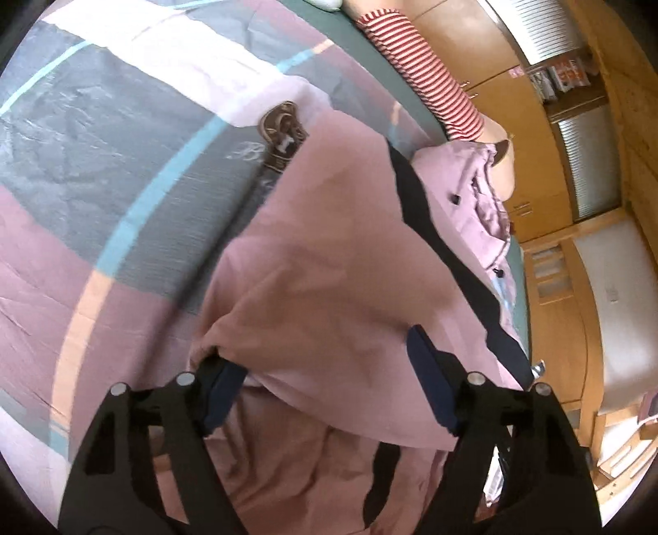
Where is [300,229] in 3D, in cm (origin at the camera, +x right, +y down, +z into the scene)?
(-1.5, -1.7, 13.0)

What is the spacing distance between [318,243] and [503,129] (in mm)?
954

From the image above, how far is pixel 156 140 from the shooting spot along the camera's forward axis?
13.0 centimetres

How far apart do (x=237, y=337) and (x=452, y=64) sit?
1.14 m

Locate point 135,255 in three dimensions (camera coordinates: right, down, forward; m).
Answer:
(-0.109, -0.004, 0.112)

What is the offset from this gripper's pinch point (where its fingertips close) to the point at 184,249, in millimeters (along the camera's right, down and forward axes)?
(-85, -43, 2)

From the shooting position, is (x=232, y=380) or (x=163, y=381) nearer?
(x=232, y=380)

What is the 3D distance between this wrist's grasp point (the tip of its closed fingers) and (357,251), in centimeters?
4.4

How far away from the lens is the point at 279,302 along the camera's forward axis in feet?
0.36

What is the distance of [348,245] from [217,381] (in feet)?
0.30

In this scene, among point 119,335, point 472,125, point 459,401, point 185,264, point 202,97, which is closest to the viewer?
point 459,401

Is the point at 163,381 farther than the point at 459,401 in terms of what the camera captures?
Yes

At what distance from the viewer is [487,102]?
75.7cm

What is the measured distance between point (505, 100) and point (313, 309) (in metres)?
1.19

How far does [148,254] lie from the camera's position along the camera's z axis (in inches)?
4.64

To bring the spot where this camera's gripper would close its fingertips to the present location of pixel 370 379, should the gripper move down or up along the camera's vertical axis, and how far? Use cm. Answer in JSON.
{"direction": "down", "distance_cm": 2.7}

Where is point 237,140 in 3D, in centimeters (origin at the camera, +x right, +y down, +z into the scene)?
(-7.0, -9.4, 16.9)

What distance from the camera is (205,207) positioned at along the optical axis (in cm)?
14.4

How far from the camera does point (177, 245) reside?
0.428ft

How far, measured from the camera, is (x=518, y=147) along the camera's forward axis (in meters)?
0.85

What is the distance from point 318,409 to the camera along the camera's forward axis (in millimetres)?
120

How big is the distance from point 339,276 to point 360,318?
0.02 m

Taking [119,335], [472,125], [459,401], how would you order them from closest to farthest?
[459,401] < [119,335] < [472,125]

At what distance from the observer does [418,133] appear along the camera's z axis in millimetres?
473

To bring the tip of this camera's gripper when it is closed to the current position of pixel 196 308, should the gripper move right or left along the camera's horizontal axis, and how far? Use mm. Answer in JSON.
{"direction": "left", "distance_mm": 76}
